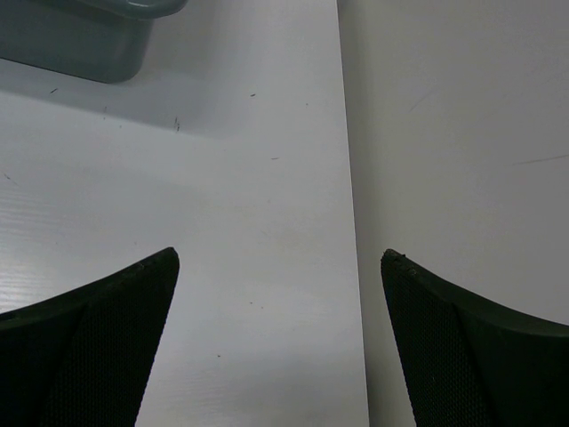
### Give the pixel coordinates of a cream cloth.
I can't answer that: there isn't a cream cloth in the photo.

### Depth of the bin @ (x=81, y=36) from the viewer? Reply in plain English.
11.4 inches or so.

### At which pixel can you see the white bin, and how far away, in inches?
No white bin in view, so I can't say.

